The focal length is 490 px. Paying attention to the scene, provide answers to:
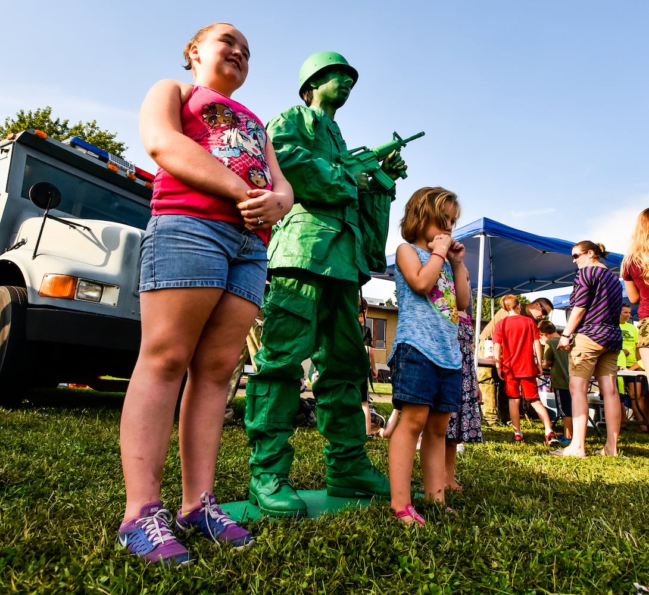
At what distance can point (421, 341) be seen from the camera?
2053 mm

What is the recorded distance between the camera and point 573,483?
2.90 meters

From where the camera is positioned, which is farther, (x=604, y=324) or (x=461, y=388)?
(x=604, y=324)

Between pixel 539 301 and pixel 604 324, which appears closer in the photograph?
pixel 604 324

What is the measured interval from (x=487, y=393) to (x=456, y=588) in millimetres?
6615

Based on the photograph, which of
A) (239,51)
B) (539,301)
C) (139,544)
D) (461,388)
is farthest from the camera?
(539,301)

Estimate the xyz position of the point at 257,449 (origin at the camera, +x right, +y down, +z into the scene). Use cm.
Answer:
(-30, 68, 219)

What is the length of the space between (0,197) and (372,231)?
3903 mm

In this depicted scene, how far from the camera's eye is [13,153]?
462 centimetres

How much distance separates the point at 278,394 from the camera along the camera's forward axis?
2.23 metres

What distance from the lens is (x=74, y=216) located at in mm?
4891

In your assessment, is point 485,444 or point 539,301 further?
point 539,301

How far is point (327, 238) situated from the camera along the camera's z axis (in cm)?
232

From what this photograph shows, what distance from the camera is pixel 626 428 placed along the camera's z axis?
8.04 meters

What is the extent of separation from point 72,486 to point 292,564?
1318mm

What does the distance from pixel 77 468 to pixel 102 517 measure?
936 millimetres

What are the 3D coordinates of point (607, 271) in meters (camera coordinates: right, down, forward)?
(2.69, -0.25, 4.64)

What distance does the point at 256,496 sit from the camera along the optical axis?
2037 millimetres

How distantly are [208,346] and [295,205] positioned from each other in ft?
3.63

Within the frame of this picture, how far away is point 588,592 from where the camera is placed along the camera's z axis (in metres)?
1.32

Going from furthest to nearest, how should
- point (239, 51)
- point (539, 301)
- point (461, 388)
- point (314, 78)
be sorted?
point (539, 301), point (314, 78), point (461, 388), point (239, 51)

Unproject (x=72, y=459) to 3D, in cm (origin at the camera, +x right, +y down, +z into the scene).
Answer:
(-135, 87, 262)

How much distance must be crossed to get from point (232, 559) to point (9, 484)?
4.33 ft
